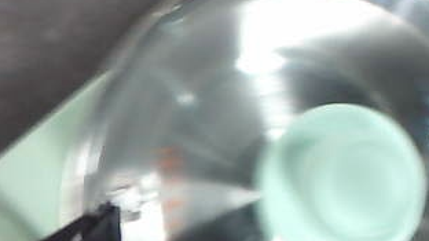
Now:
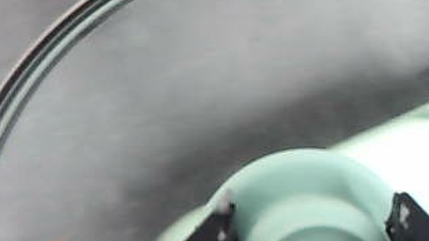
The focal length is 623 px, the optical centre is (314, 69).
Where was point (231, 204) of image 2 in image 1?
on the gripper
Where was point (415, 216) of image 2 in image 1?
on the gripper
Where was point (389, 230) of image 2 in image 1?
on the gripper
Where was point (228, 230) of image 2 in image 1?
on the gripper
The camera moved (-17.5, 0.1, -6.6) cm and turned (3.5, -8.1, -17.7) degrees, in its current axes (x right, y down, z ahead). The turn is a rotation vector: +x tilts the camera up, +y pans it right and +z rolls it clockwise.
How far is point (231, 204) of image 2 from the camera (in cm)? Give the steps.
Same point in image 1: it moves with the camera, so can't triangulate
Depth ≈ 11.8 cm
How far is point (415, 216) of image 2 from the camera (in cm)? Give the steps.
Same point in image 1: it moves with the camera, so can't triangulate
Depth ≈ 10.9 cm
